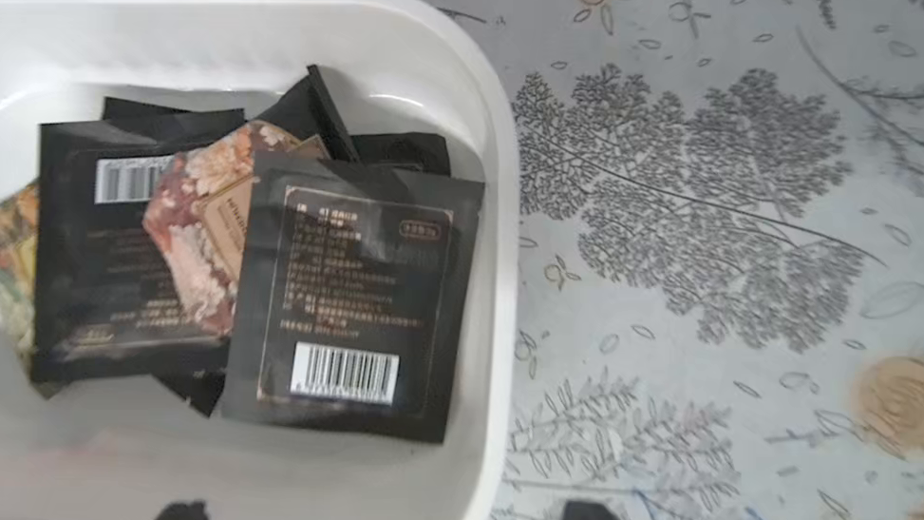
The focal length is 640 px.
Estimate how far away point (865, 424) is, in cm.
20.9
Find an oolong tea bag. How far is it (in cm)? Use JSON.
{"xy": [344, 346], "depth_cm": 21.7}
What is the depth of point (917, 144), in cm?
21.4
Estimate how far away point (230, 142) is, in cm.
23.4
